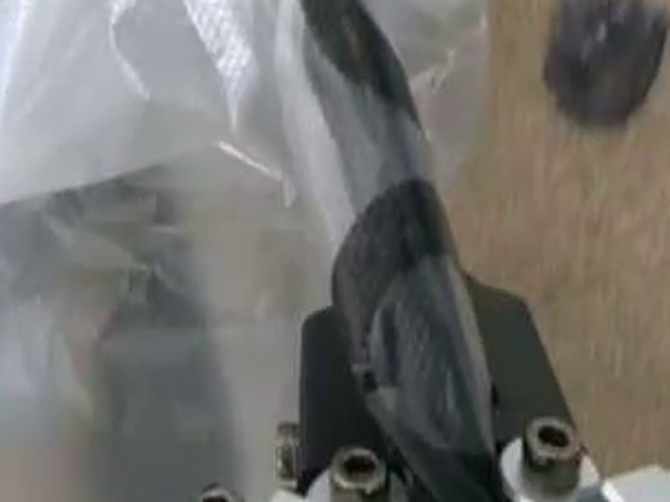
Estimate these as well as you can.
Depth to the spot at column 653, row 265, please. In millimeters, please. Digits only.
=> 338
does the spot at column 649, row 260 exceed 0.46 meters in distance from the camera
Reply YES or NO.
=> NO
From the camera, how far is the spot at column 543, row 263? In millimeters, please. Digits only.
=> 357
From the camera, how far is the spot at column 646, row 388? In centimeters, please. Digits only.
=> 32.5
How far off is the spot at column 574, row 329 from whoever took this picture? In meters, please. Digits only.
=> 0.343
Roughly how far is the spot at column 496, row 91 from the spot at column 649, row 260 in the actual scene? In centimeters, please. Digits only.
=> 10.4
